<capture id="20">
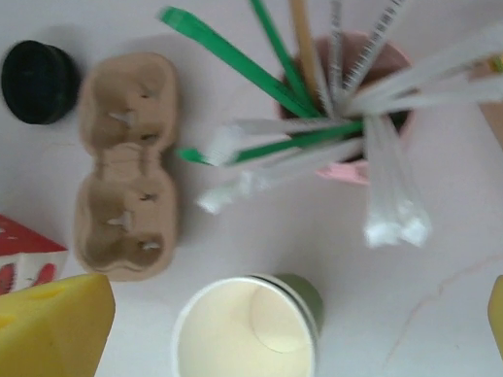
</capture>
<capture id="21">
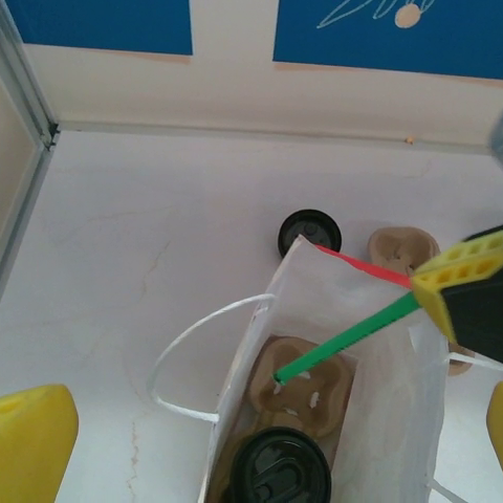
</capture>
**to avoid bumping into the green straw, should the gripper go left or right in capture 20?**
right

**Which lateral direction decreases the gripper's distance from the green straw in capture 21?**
right

